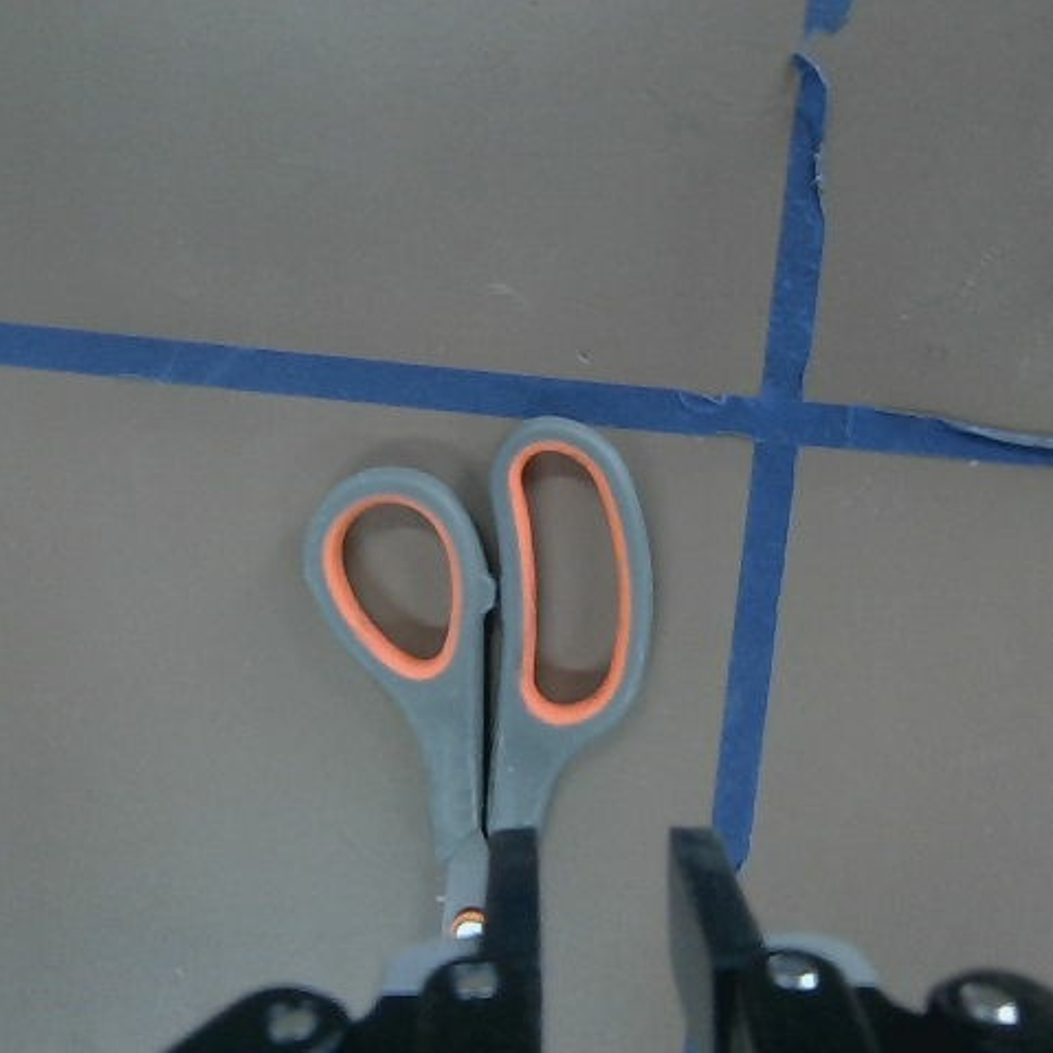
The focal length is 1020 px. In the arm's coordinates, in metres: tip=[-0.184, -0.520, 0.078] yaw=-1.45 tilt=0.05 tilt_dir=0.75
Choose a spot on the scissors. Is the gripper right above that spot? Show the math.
Scissors: at (539, 733)
Going straight down, the gripper lands at: (590, 751)
Offset right in the image ≈ -0.011 m
Offset up in the image ≈ 0.005 m
Image right, in the arm's axes = (cos(yaw), sin(yaw)) = (cos(-1.45), sin(-1.45)) = (0.121, -0.993)
Image up, in the arm's axes = (-sin(yaw), cos(yaw)) = (0.993, 0.121)
Move = offset right · image right + offset up · image up = -0.011 · (0.121, -0.993) + 0.005 · (0.993, 0.121) = (0.004, 0.012) m
New position = tip + move = (-0.184, -0.520) + (0.004, 0.012) = (-0.180, -0.508) m
Length of the move = √(0.004² + 0.012²) = 0.013 m
Lined up (within 0.02 m)? 0.013 < 0.02, so yes
